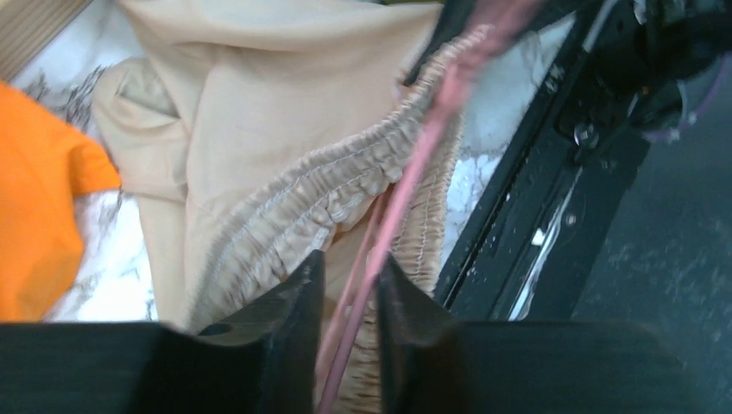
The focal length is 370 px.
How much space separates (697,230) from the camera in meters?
0.43

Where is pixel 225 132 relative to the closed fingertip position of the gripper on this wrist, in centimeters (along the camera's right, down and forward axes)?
(-11.9, -8.8, 17.7)

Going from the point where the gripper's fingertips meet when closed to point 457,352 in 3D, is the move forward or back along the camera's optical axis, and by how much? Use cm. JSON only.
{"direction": "back", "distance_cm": 11.2}

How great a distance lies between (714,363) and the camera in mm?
416

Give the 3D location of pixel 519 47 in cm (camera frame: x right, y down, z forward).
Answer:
(17.1, -18.8, 42.3)

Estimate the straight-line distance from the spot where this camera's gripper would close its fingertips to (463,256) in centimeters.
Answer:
26.1

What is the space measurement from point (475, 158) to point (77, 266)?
38.9 cm

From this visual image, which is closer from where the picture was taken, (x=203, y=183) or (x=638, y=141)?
(x=203, y=183)

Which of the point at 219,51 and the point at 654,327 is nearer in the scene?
the point at 219,51

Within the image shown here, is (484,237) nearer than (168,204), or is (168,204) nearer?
(168,204)

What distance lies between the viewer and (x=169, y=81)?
0.33 metres

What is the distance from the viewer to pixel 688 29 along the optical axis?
0.31 m

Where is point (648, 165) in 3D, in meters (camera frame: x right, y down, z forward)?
(0.326, -0.054, 0.431)

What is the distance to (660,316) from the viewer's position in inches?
16.22

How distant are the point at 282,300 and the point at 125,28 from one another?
391 millimetres

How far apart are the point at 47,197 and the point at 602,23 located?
601 millimetres

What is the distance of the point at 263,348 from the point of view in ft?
0.20

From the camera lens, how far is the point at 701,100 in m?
0.45

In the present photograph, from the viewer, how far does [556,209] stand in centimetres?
40.7

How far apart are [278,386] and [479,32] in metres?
0.17

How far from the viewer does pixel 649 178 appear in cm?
42.9

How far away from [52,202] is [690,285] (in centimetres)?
64.1

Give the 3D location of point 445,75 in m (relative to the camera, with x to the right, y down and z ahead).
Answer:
(0.037, -0.066, 0.180)

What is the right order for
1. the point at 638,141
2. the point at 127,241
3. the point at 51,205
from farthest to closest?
the point at 638,141
the point at 127,241
the point at 51,205

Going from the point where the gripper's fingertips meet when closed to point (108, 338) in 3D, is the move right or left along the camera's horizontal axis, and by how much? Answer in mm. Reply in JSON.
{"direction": "left", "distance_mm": 16}

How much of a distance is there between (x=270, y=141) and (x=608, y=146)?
37.3cm

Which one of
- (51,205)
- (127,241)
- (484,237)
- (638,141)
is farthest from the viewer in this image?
(638,141)
